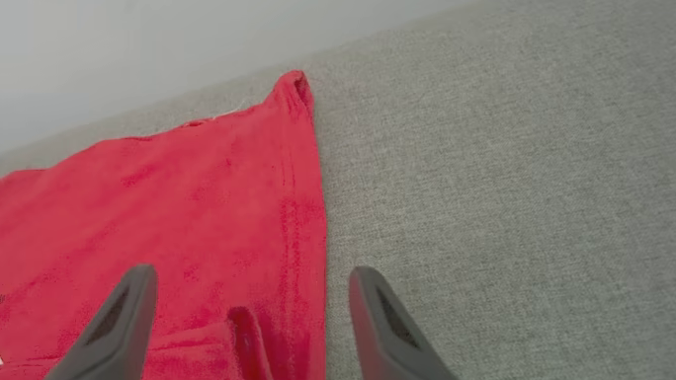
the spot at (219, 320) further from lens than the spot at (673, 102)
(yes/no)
no

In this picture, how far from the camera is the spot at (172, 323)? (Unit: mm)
193 millimetres

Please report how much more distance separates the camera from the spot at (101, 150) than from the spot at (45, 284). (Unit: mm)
60 millimetres

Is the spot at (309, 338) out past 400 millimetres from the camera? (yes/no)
no

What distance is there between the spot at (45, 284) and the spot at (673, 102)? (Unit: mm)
301 millimetres

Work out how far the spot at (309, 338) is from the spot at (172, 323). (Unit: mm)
59 millimetres

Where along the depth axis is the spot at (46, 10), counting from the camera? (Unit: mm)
401 millimetres

